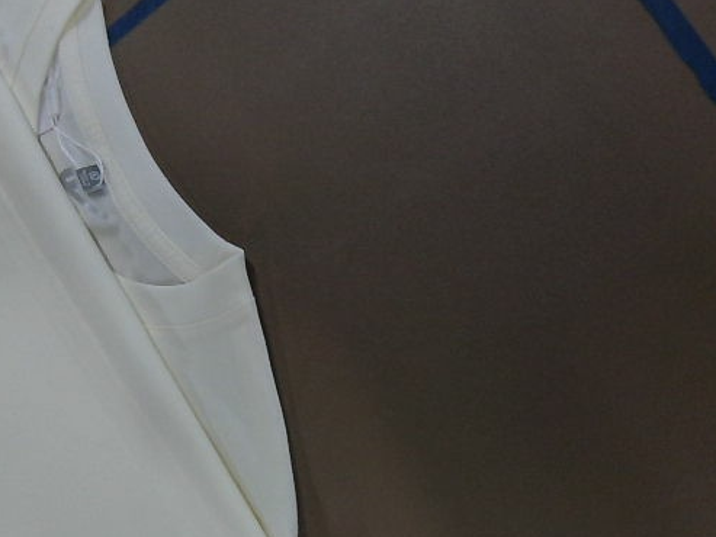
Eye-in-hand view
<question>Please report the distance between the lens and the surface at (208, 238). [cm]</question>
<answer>That's 31.9 centimeters.</answer>
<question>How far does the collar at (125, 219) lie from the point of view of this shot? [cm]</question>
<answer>Roughly 33.1 centimeters from the viewpoint.</answer>
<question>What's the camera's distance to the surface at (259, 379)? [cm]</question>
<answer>It's about 30.5 centimeters away.</answer>
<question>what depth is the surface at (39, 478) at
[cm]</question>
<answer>33.4 centimeters or so.</answer>
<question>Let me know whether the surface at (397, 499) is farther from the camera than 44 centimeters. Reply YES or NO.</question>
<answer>NO</answer>
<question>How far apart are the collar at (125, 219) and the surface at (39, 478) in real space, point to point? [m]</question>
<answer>Best guess: 0.140 meters.</answer>
